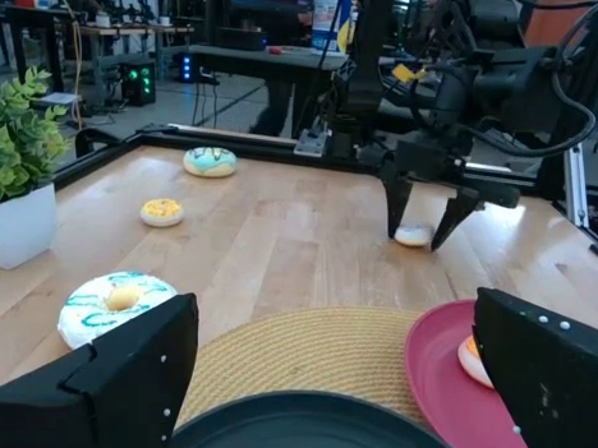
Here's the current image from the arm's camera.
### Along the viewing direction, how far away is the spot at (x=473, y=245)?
~52 centimeters

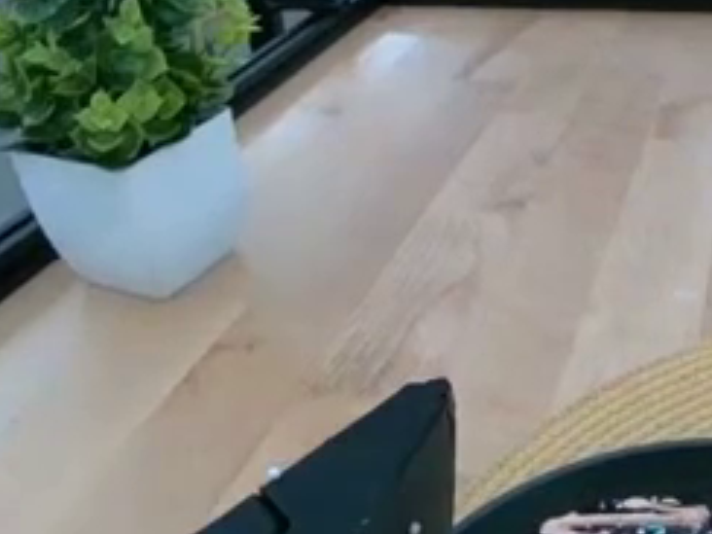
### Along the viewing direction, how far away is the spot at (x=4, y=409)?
~40 centimeters

